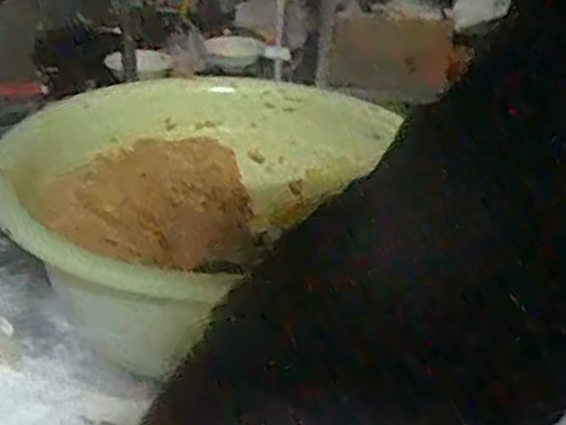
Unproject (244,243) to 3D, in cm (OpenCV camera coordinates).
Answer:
(-4.4, 3.5, 90.1)

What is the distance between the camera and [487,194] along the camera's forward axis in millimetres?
392

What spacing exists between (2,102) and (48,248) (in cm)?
25.7

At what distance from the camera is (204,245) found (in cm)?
88.3

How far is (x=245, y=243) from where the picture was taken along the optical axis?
903 mm

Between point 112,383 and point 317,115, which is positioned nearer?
point 112,383

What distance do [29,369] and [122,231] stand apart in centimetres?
17.1

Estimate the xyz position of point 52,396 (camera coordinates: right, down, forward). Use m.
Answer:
(-0.199, 0.159, 0.673)

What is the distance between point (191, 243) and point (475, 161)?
1.721 ft

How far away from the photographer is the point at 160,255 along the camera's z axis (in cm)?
85.8

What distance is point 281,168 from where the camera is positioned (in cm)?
95.3

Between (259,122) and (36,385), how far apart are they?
18.13 inches

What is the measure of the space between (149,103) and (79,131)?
0.290 feet

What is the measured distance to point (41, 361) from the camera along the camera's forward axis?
0.729 m

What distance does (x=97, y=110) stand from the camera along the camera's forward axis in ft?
2.860

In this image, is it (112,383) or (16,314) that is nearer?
(112,383)

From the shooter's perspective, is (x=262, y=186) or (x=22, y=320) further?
(x=262, y=186)

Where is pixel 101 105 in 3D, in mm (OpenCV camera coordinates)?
(-203, -120, 870)

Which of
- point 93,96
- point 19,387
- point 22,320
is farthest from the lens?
point 93,96

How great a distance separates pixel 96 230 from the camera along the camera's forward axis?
0.788 m

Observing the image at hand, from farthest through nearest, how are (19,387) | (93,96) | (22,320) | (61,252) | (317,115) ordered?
1. (317,115)
2. (93,96)
3. (22,320)
4. (19,387)
5. (61,252)

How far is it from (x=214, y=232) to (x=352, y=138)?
0.199m

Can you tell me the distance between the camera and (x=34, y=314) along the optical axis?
791mm
